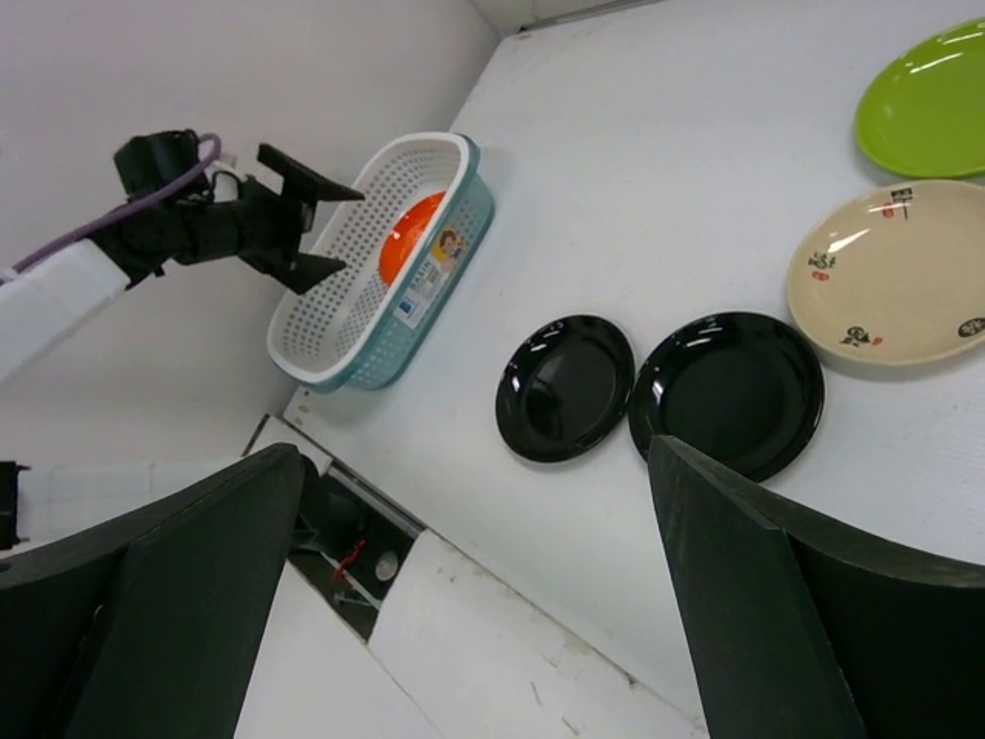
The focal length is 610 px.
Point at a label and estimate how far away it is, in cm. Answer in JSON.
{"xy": [447, 250], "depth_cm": 71.9}
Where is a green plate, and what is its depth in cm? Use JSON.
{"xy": [921, 111], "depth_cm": 47.1}
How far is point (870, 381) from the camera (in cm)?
41.7
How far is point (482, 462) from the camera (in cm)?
60.5
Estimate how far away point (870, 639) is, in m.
0.061
